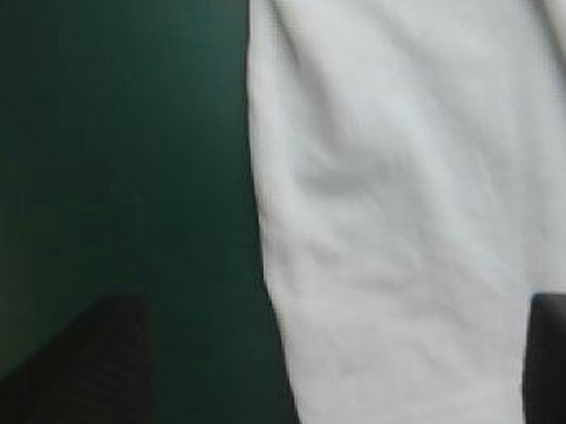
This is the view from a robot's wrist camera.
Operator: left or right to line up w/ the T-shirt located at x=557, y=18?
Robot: Right.
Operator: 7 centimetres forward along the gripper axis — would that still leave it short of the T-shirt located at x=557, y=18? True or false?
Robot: True.
